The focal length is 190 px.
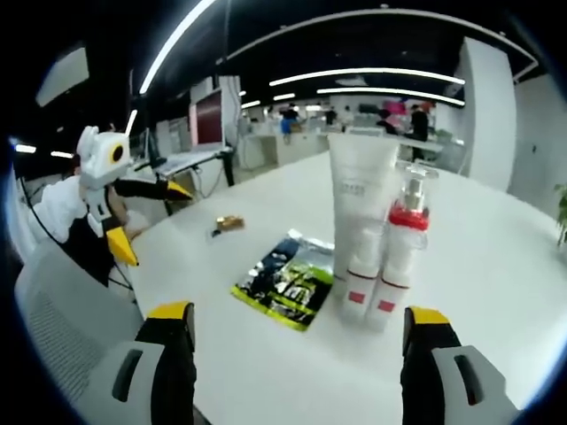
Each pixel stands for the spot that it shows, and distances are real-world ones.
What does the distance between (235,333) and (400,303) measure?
177mm

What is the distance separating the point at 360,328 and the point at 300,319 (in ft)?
0.226

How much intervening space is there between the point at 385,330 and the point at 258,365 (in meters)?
0.142

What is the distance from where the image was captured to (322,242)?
1.052 ft

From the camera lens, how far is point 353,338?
16.6cm

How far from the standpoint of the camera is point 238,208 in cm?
47.4

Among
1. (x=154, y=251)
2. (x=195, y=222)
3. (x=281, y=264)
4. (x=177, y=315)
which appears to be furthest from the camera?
(x=195, y=222)

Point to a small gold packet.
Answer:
(229, 223)

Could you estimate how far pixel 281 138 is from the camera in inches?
107.89

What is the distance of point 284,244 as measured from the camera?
0.316 meters

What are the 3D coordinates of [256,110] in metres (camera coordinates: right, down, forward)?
(-1.016, -2.921, 4.249)

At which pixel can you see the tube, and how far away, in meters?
(361, 196), 0.150 meters

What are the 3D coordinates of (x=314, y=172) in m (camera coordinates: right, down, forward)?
(0.077, -0.190, 0.709)

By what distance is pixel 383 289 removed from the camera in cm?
13.8

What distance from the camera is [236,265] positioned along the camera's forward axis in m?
0.285

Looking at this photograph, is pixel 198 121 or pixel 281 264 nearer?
pixel 281 264

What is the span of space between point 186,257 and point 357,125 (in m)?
4.441

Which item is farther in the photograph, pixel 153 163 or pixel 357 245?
pixel 153 163

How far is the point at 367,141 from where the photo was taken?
13.1 centimetres
